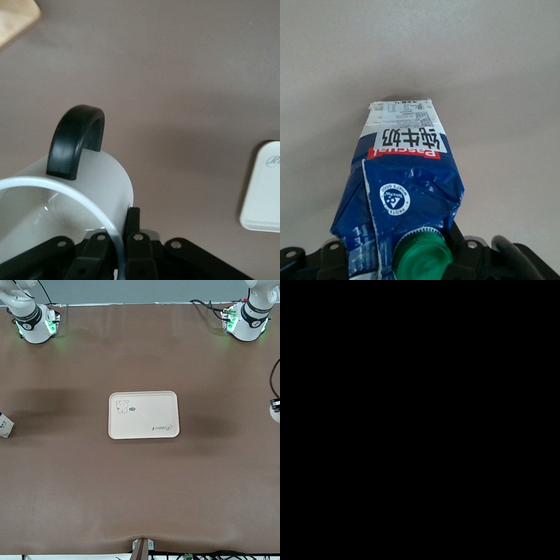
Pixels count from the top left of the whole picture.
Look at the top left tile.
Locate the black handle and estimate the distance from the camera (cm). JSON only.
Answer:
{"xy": [74, 143], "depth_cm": 11.0}

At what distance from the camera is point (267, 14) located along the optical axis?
406 millimetres

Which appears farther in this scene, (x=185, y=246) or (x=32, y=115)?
(x=32, y=115)

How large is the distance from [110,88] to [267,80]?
1.008ft

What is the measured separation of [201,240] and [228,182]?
164mm

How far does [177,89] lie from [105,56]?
15.1 cm

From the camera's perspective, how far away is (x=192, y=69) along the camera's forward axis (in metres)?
0.434

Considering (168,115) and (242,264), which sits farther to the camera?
(242,264)

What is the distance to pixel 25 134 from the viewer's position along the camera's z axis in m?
0.469

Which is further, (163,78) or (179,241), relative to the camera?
(163,78)

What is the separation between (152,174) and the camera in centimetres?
49.6

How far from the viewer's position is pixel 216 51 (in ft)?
1.392

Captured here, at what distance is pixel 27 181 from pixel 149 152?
0.381 m

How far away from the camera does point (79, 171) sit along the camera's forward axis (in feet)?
0.414

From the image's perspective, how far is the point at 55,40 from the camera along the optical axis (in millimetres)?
419

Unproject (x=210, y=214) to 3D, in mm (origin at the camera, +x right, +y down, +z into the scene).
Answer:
(165, 176, 526)

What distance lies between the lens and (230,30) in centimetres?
41.4

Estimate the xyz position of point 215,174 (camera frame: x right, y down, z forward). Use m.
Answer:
(0.166, 0.077, 0.496)

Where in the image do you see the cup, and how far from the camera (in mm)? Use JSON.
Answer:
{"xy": [88, 186], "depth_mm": 119}
